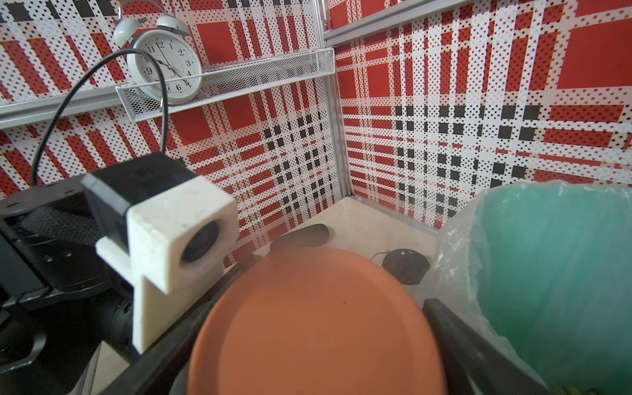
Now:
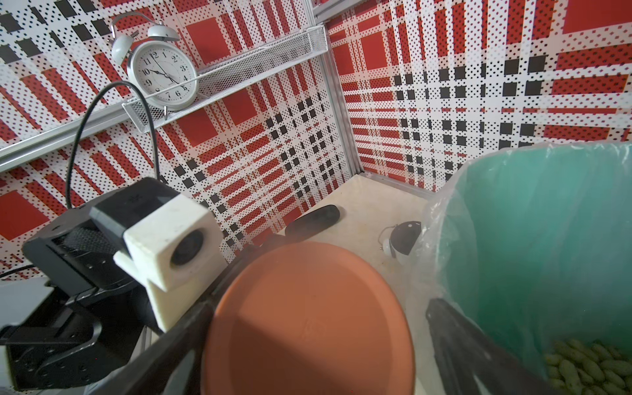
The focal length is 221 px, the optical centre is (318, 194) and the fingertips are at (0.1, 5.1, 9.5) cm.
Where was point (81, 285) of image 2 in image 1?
[30, 282]
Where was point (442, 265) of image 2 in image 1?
[475, 295]
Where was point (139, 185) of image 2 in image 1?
[149, 159]
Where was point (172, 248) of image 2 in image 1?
[189, 236]
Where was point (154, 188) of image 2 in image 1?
[168, 164]
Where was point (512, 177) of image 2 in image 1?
[522, 211]
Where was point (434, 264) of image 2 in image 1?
[466, 292]
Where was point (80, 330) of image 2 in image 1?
[14, 343]
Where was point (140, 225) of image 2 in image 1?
[150, 203]
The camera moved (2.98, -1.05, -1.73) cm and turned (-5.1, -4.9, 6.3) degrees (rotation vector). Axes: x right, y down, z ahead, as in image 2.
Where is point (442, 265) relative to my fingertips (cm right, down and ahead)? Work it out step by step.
Same point in image 1: (475, 295)
Lens distortion: small
With the camera's turn undone = (475, 295) rotated by (5.1, 4.9, -6.3) degrees = (509, 259)
Parallax in x = 509 - 442 = 67 px
Pixels from centre = 509 - 318 = 191 px
Depth = (focal length · move right - pixels from centre · move ahead) / parallax = (221 · 2.98 - 191 · (-1.73)) / 67 = (658.58 - (-330.43)) / 67 = 989.01 / 67 = 14.8 cm
Right of the camera ≈ 8.3 cm
Down from the camera ≈ 4.5 cm
From the fingertips = (right, down, depth) - fingertips = (8.3, 4.5, 14.8) - (0.1, 5.1, 9.5) = (8.2, -0.6, 5.3) cm
Would the fingertips close on that exact spot? no
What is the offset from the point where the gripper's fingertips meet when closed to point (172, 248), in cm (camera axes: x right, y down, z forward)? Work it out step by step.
Same point in image 1: (189, 236)
Lens distortion: small
With the camera's turn undone = (189, 236) rotated by (5.1, 4.9, -6.3) degrees = (219, 227)
Parallax in x = 219 - 172 = 47 px
Pixels from centre = 219 - 318 = -99 px
Depth = (focal length · move right - pixels from centre · move ahead) / parallax = (221 · 2.98 - (-99) · (-1.73)) / 47 = (658.58 - 171.27) / 47 = 487.31 / 47 = 10.4 cm
Right of the camera = (x - centre x) · depth / focal length = (172 - 318) · 10.4 / 221 = -6.9 cm
Down from the camera = (y - centre y) · depth / focal length = (248 - 194) · 10.4 / 221 = 2.5 cm
From the fingertips = (right, down, depth) - fingertips = (-6.9, 2.5, 10.4) - (0.1, 5.1, 9.5) = (-7.0, -2.6, 0.9) cm
Would the fingertips close on that exact spot? no
